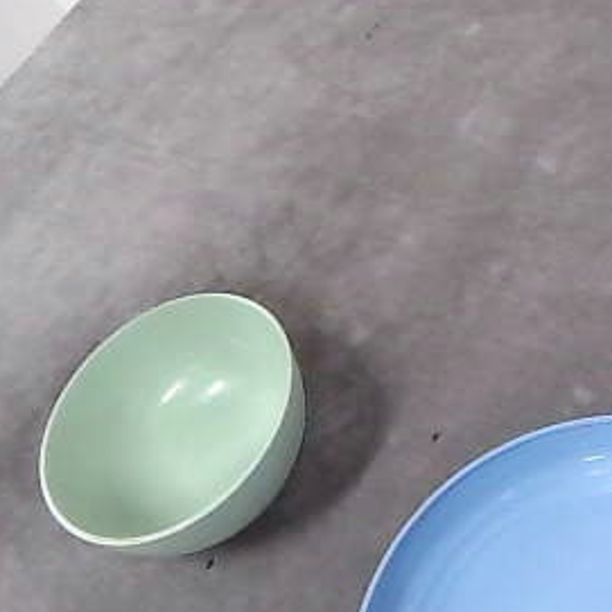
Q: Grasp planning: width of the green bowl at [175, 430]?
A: About 137 mm, judging by the image.
